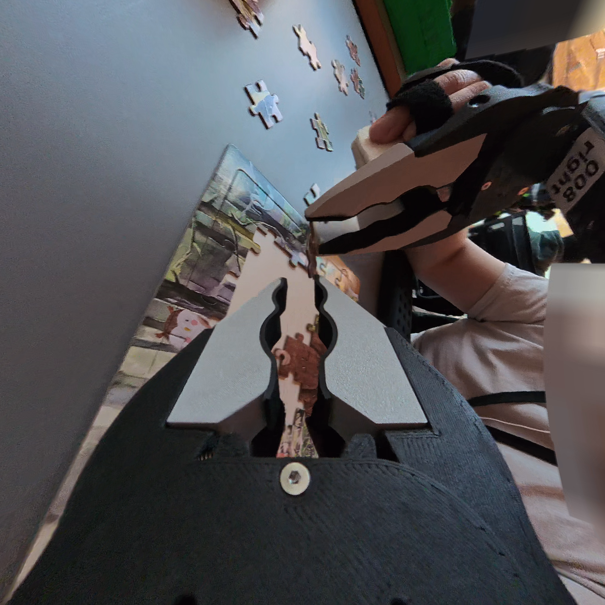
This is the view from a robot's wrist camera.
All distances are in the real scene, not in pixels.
| pixel (x=149, y=42) to pixel (x=160, y=598) dist | 9.6 in |
| depth reading for pixel (x=257, y=43) | 9.1 in |
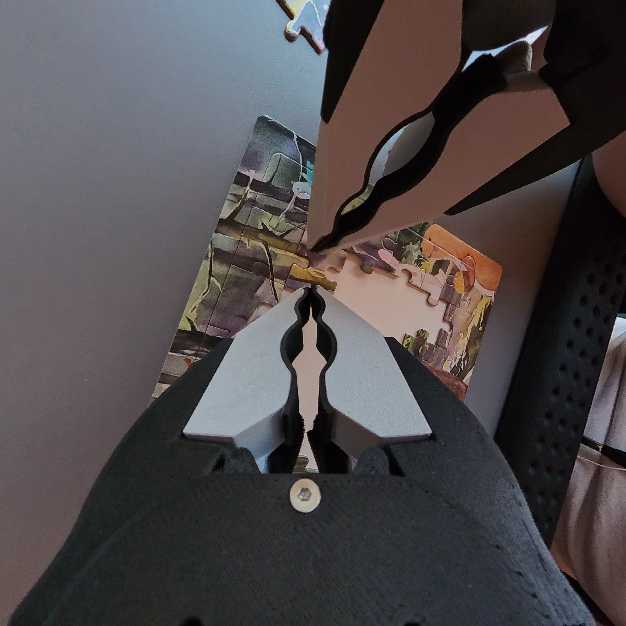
| pixel (x=374, y=490) to pixel (x=441, y=65) dist | 4.1 in |
| depth reading for pixel (x=327, y=174) | 3.9 in |
